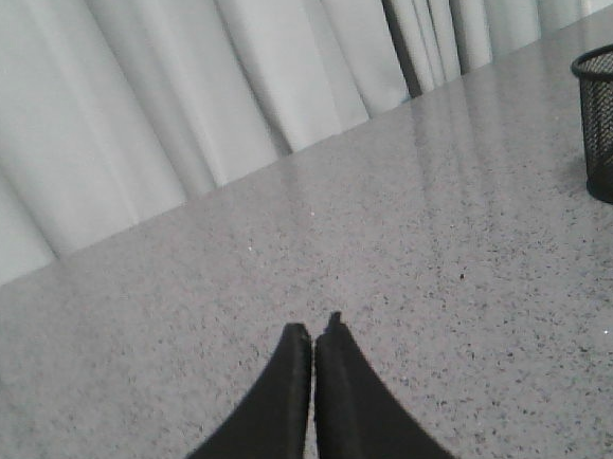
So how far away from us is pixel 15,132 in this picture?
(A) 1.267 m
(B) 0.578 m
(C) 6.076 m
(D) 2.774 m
B
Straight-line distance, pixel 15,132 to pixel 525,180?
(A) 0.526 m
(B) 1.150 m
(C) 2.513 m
A
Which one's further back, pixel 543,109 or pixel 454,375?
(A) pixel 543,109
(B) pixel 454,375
A
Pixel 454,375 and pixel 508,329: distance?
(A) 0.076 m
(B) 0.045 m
B
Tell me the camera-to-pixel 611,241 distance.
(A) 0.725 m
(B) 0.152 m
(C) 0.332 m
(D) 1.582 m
C
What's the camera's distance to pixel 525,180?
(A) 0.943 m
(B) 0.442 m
B
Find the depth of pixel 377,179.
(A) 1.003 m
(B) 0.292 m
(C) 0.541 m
C
